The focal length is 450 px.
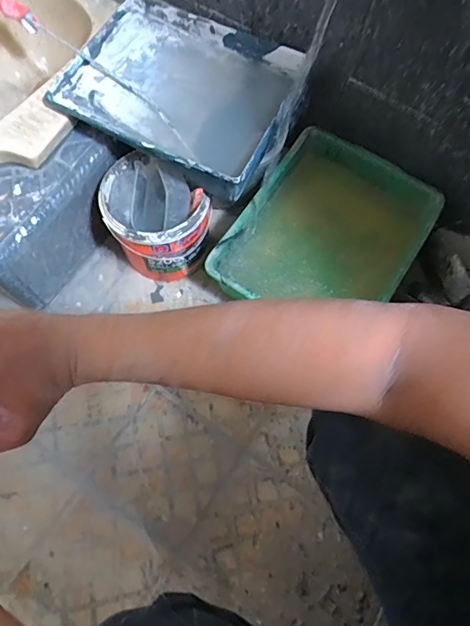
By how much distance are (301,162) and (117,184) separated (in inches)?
14.41

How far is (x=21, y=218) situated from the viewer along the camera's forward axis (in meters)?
0.729

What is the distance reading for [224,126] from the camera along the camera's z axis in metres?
0.746

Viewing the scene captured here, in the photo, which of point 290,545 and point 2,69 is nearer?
point 290,545

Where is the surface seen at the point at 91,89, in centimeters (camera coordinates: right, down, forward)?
(-24.2, -37.6, 75.5)

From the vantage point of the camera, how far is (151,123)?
2.436ft

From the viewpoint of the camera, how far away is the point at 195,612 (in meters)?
0.395

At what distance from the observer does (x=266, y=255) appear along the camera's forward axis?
84.4 cm

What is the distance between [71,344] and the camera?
35.1cm

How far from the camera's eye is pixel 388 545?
0.367 m

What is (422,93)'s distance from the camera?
69.6 centimetres

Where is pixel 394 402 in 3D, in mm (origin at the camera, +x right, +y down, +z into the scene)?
(112, 62, 313)

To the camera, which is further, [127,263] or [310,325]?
[127,263]

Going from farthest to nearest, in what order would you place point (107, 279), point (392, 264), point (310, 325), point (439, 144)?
1. point (107, 279)
2. point (392, 264)
3. point (439, 144)
4. point (310, 325)

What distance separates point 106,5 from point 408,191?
0.646 m

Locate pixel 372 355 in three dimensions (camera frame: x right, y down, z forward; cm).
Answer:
(9.4, 2.9, 30.5)

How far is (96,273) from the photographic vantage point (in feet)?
2.996

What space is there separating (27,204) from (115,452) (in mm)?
449

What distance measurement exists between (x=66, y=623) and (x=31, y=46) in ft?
3.494

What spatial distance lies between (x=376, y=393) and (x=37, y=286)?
688 millimetres

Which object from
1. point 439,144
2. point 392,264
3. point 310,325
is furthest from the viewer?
point 392,264

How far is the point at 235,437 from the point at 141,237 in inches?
15.32

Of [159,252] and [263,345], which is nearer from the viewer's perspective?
[263,345]
